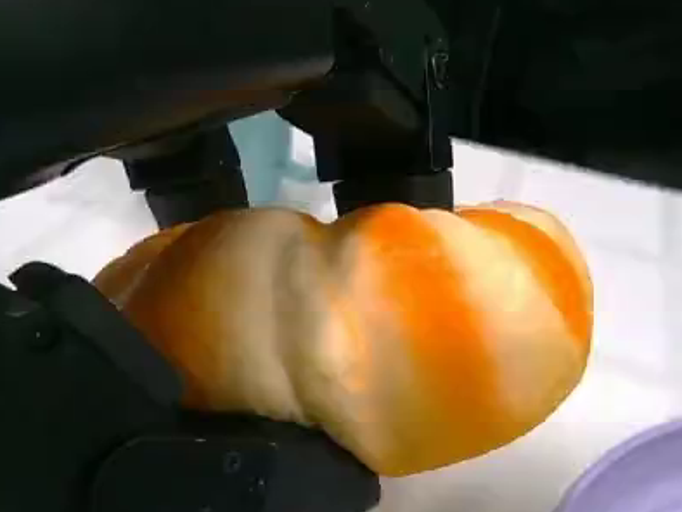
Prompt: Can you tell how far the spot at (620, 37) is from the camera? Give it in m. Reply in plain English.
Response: 0.605 metres from the camera.

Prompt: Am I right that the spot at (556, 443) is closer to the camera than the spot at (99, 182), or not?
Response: Yep.

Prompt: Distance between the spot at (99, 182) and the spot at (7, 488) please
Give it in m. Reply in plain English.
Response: It comes to 0.290 metres.

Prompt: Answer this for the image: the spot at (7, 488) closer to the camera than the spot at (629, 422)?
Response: Yep.

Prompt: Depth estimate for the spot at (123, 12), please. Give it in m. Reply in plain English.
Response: Estimated at 0.064 metres.

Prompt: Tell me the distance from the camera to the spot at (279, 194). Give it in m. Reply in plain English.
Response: Roughly 0.344 metres from the viewpoint.

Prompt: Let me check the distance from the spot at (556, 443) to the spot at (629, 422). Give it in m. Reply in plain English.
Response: Just about 0.032 metres.

